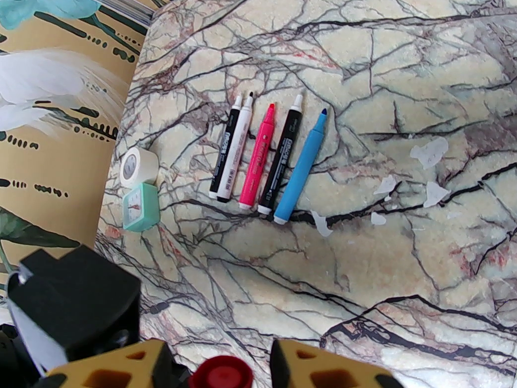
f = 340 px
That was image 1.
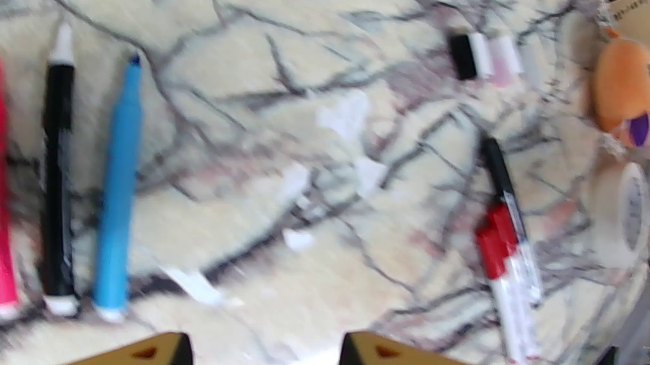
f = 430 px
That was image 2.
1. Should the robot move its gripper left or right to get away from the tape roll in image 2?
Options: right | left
left
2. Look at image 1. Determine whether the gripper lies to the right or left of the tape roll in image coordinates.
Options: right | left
right
